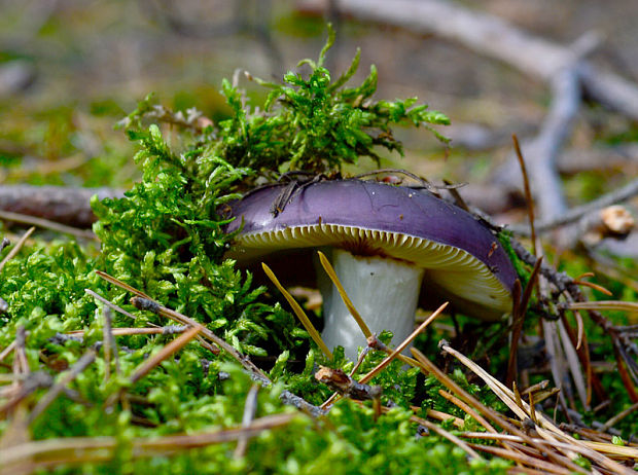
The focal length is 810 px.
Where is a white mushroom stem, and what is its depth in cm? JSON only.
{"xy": [369, 299], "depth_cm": 22.9}
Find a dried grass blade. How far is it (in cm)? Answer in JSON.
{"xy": [298, 313], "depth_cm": 22.1}
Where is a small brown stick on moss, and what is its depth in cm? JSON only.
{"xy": [520, 321], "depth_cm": 23.9}
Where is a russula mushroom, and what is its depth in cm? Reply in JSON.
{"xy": [379, 253], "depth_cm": 22.7}
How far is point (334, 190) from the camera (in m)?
0.208
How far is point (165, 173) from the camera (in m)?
0.217
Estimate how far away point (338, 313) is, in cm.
23.3
